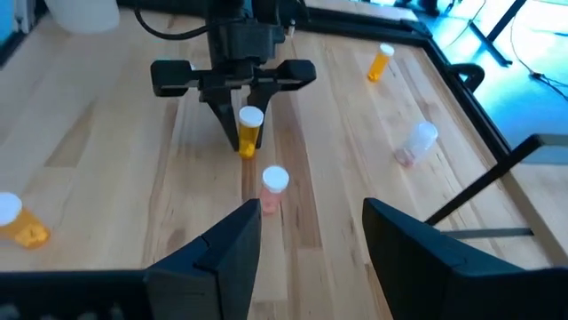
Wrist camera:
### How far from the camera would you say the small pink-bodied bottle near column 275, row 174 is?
I'd estimate 11.2 in.

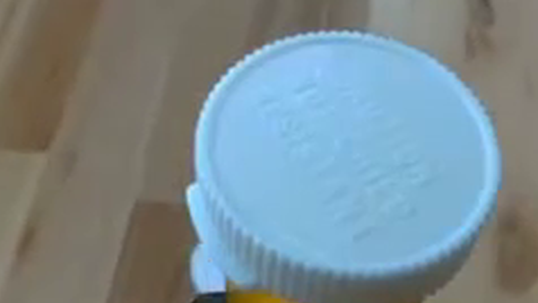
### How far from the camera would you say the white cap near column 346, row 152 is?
I'd estimate 2.4 in.

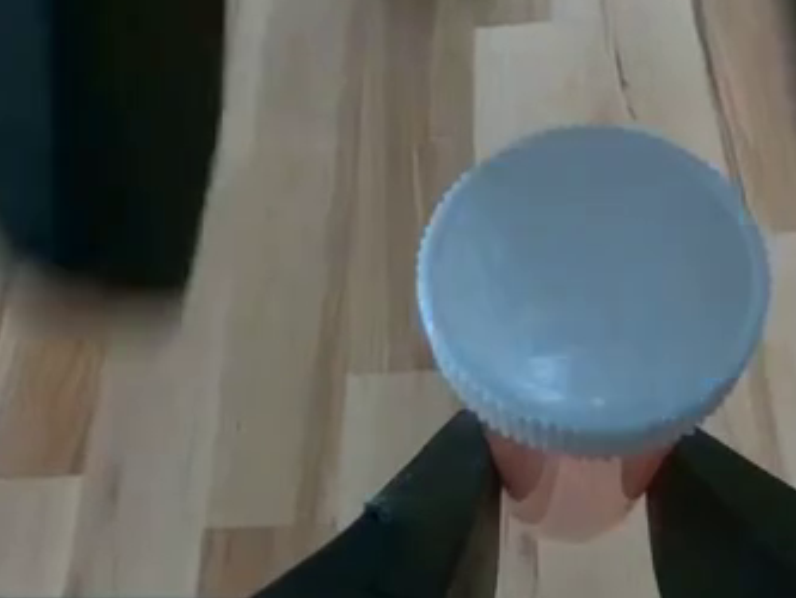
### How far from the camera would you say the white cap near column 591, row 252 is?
I'd estimate 2.4 in.

